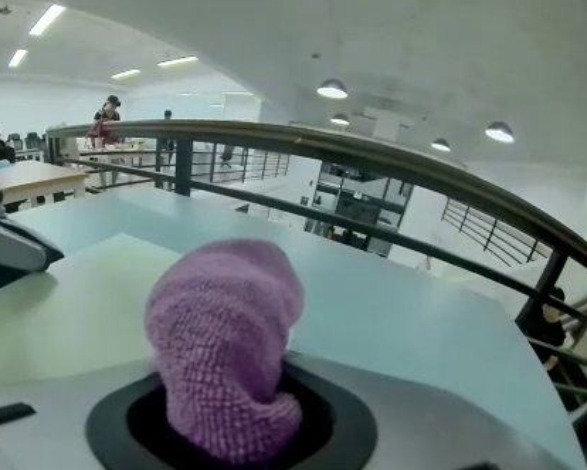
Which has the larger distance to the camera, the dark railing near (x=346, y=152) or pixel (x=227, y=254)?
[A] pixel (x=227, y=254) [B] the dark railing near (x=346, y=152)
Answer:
[B] the dark railing near (x=346, y=152)
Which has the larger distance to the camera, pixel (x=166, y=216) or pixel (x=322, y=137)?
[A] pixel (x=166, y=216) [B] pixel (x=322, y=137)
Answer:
[B] pixel (x=322, y=137)
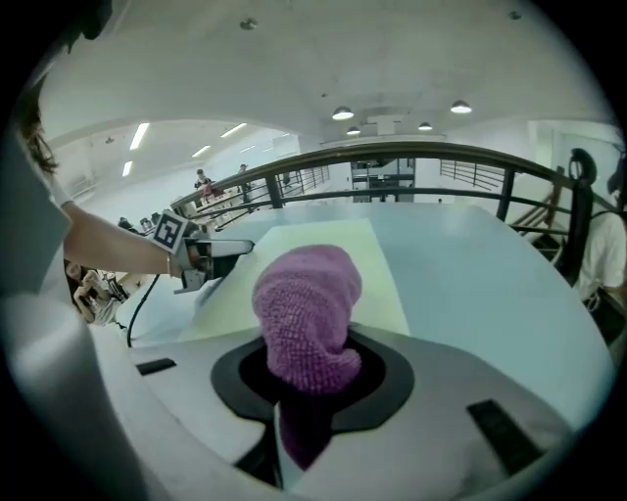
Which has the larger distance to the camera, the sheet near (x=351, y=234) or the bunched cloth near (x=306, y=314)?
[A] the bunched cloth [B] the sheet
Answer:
[B] the sheet
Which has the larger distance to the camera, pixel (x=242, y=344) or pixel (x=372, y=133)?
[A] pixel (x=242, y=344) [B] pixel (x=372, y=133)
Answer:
[B] pixel (x=372, y=133)
